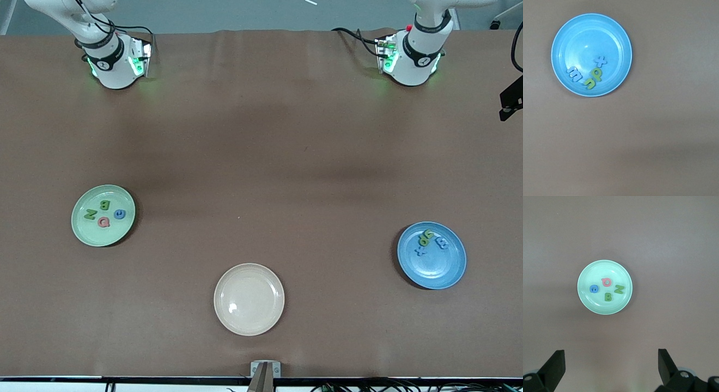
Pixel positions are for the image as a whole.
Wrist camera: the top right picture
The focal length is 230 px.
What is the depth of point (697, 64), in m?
0.58
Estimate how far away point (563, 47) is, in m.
0.58
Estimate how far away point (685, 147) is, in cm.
61.6
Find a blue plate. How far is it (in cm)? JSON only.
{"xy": [587, 39], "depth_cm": 57.9}
